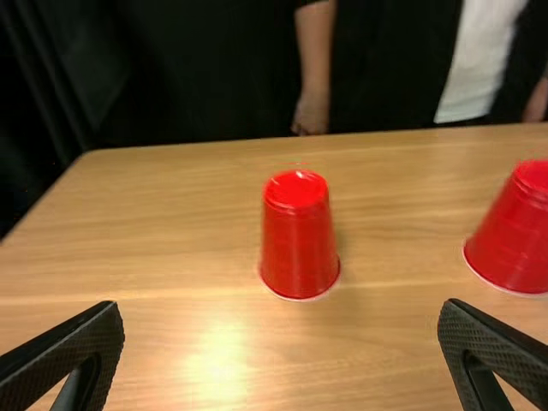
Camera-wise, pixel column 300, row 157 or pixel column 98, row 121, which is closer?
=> The nearer one is pixel column 300, row 157.
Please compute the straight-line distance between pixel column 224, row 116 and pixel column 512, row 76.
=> I get 55.8 centimetres.
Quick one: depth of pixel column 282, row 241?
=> Pixel column 282, row 241 sits about 31.8 centimetres away.
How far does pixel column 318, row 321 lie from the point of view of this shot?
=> Looks like 33.1 centimetres.
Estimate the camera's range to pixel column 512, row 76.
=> 61.3 centimetres or so.
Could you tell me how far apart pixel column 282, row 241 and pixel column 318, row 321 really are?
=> Estimated: 9.0 centimetres.
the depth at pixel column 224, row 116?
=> Roughly 71.1 centimetres from the viewpoint.
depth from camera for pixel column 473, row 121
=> 66.6 centimetres from the camera.
